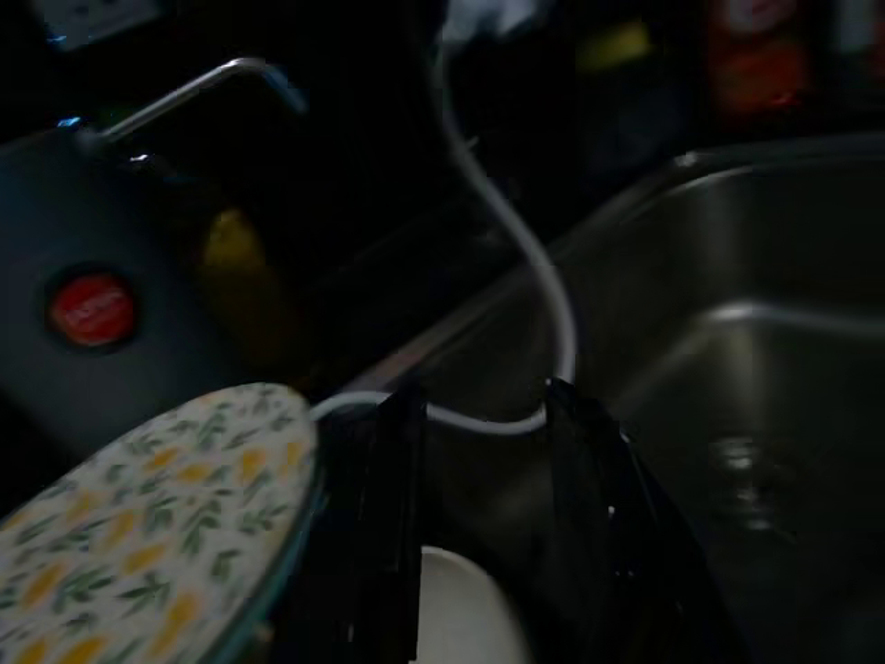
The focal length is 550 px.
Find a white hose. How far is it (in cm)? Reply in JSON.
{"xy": [545, 273], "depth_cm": 55.8}
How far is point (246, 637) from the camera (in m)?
0.16
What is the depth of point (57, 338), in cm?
28.1
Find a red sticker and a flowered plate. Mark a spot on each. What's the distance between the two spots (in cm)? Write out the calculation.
Red sticker: pixel (93, 307), depth ≈ 28.7 cm
Flowered plate: pixel (143, 559), depth ≈ 21.0 cm
Gap across the image ≈ 12.2 cm
Depth gap = 28.7 − 21.0 = 7.7 cm
Straight-line distance = √(gap across the image² + depth gap²) = √(12.2² + 7.7²) = 14.4 cm
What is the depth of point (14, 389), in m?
0.29
